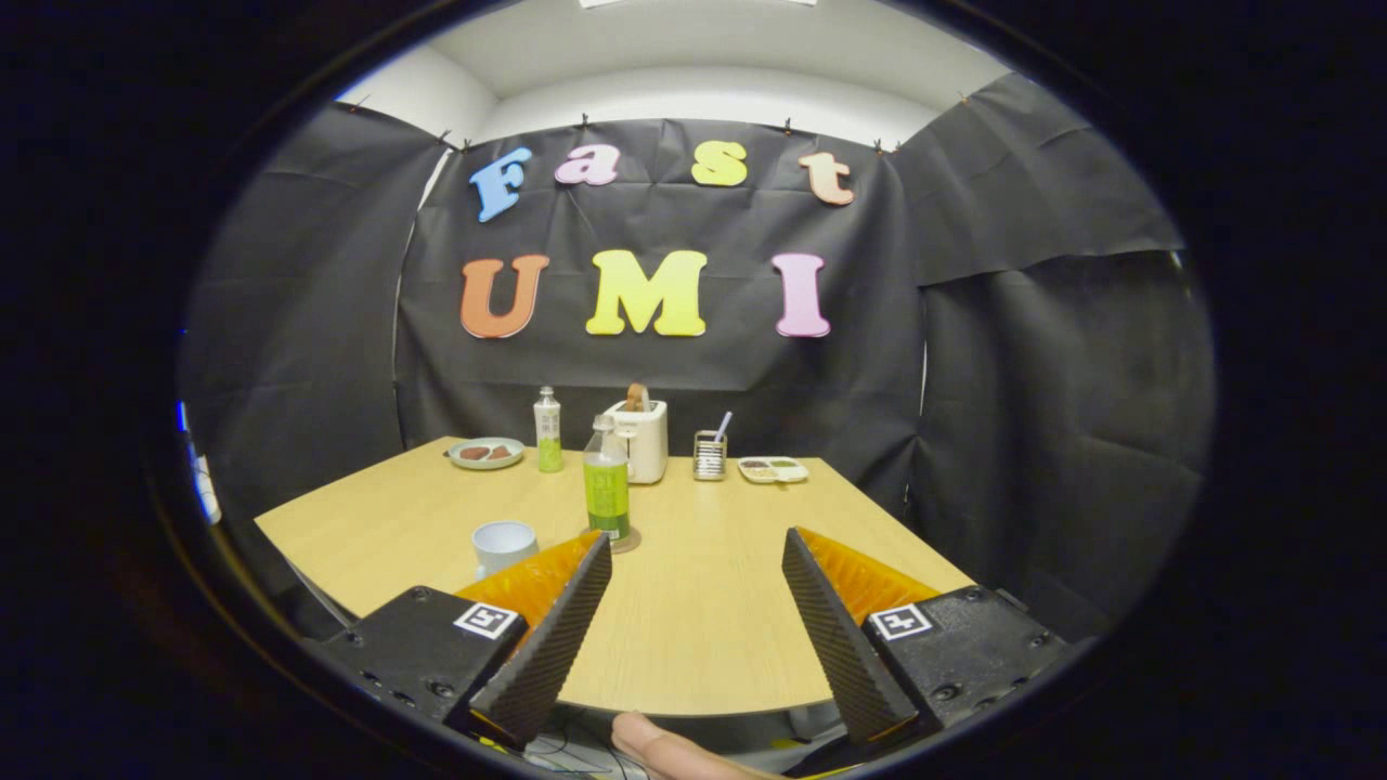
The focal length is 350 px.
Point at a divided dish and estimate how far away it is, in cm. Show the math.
Location: (773, 469)
Edge pixels: (739, 470), (807, 470)
Size in pixels = 807 − 739 = 68 px
True size ≈ 16.2 cm
Depth = focal length × true size ÷ size in pixels = 350 × 16.2 ÷ 68 = 83.4 cm
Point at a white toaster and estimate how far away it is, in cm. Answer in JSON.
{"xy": [642, 438], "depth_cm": 71.6}
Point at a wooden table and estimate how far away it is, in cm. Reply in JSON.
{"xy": [704, 618], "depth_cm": 30.7}
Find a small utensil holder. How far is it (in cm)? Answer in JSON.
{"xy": [710, 453], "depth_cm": 79.7}
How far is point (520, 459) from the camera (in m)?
0.828
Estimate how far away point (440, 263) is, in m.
0.924
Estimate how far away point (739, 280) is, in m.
1.006
